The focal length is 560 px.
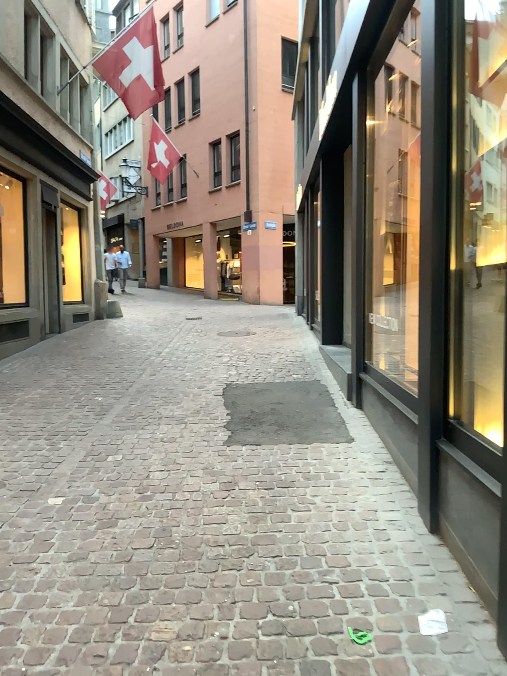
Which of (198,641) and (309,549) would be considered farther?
(309,549)

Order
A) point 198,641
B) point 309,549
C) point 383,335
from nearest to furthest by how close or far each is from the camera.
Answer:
point 198,641 < point 309,549 < point 383,335

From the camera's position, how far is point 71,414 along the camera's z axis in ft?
15.7

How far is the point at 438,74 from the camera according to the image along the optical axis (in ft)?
8.23

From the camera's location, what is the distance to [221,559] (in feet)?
8.01

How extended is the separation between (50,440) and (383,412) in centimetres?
238

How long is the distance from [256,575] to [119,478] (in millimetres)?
1360

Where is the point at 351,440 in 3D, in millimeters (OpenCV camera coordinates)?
(692, 774, 3951)

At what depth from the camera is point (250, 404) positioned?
499 centimetres

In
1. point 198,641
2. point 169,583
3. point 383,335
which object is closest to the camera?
point 198,641

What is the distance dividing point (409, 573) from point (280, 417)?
7.66 feet

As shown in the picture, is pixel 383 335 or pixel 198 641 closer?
pixel 198 641

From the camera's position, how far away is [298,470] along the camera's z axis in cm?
344

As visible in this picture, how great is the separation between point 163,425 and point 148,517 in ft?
5.31

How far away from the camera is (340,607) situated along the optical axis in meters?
2.08

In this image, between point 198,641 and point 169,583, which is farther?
point 169,583

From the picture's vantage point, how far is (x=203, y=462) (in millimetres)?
3631

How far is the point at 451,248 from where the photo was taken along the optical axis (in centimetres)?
256

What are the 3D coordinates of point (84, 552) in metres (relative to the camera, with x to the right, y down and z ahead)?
(-0.75, 0.99, 2.54)

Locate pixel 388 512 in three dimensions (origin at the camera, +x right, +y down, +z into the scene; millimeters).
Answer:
(684, 915, 2840)

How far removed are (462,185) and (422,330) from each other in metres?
0.68

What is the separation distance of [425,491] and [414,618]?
76 centimetres

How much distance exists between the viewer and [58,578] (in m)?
2.34
